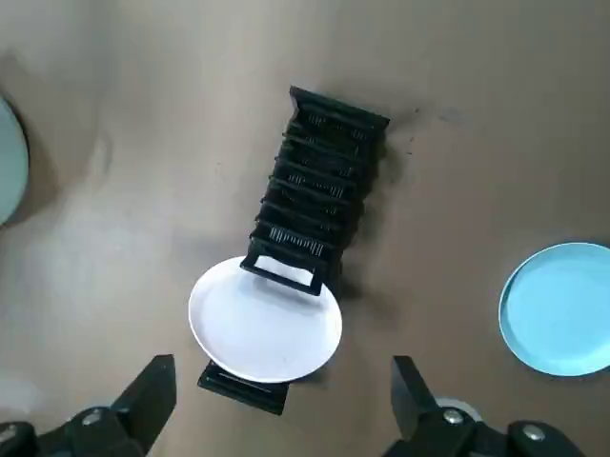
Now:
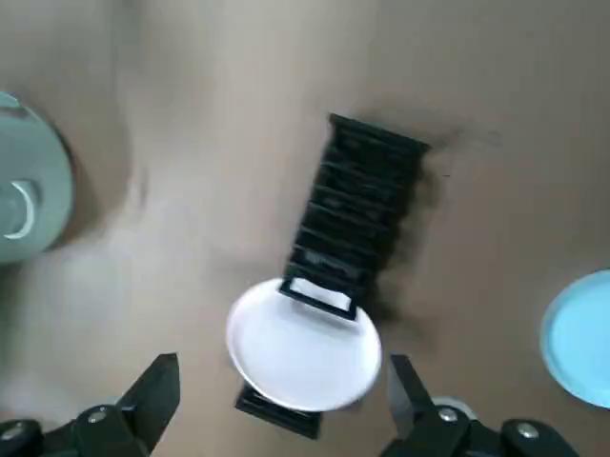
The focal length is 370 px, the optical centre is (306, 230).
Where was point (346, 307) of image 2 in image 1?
[309, 283]
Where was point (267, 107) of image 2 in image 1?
[230, 81]
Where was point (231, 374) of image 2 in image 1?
[196, 354]
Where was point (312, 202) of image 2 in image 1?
[274, 177]
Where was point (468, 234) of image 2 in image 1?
[430, 211]
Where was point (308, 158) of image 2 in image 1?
[272, 134]
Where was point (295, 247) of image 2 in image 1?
[260, 222]
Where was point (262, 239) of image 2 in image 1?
[226, 217]
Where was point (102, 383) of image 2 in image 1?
[62, 367]
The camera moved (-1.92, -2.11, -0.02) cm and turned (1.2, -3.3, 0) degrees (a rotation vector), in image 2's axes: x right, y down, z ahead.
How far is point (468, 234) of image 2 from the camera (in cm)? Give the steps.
Same point in image 1: (430, 211)
Lens distortion: small
Without the rotation = (430, 211) rotated by (-1.2, 3.3, 0) degrees = (454, 218)
Parallax in y = 218 - 234 = -16 px
Pixels from centre = 218 - 230 = -12 px
Depth = (focal length * move down - pixels from centre * move ahead) / parallax = (370 * (-2.11) - (-12) * (-0.02)) / (-16) = (-780.7 - 0.24) / (-16) = -780.94 / (-16) = 48.8 cm
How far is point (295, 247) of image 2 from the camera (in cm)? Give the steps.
Same point in image 1: (260, 222)
Lens distortion: small
Without the rotation = (260, 222) rotated by (-1.2, 3.3, 0) degrees = (282, 230)
Parallax in y = 230 - 247 = -17 px
Pixels from centre = 230 - 230 = 0 px
Depth = (focal length * move down - pixels from centre * move ahead) / parallax = (370 * (-2.11) - 0 * (-0.02)) / (-17) = (-780.7 - 0) / (-17) = -780.7 / (-17) = 45.9 cm
